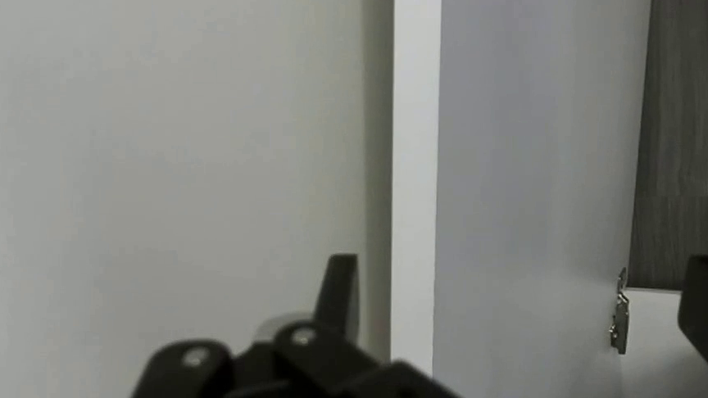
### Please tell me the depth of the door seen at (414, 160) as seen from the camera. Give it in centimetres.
22.4 centimetres

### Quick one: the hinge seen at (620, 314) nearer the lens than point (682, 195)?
yep

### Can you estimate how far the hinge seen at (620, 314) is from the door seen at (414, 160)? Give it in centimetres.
72.1 centimetres

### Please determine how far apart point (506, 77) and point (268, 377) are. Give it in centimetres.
22.3 centimetres

